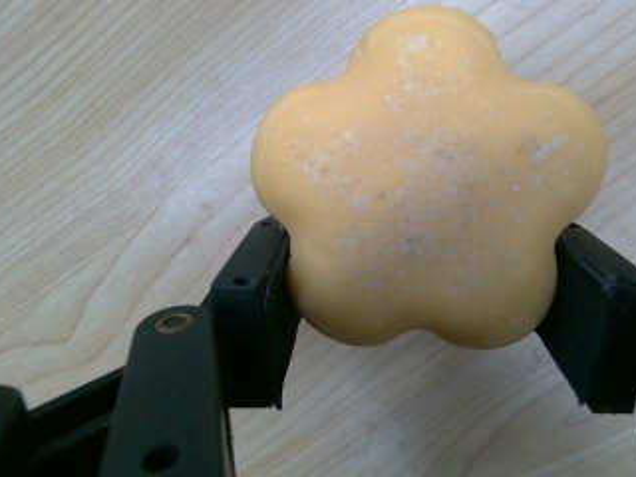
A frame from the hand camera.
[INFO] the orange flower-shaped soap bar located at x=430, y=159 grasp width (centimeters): 5.2
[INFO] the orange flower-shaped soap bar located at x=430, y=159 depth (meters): 0.061
